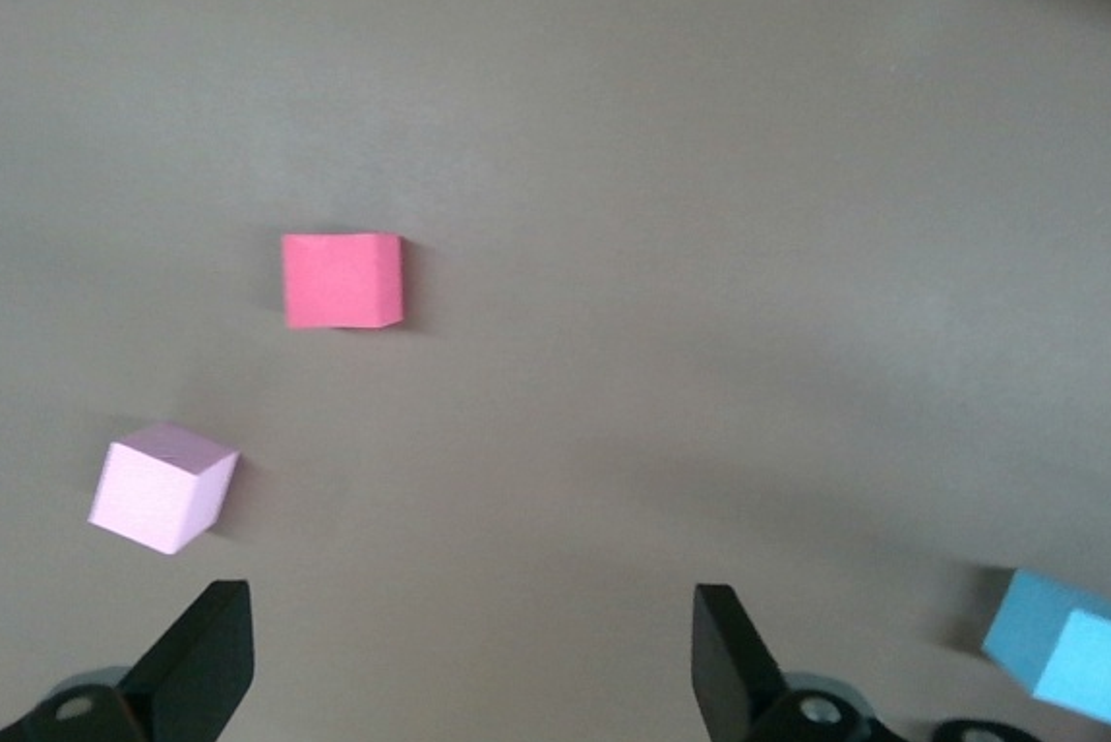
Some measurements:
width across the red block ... 7.6cm
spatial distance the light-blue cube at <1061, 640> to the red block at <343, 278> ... 49.3cm
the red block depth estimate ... 46.6cm
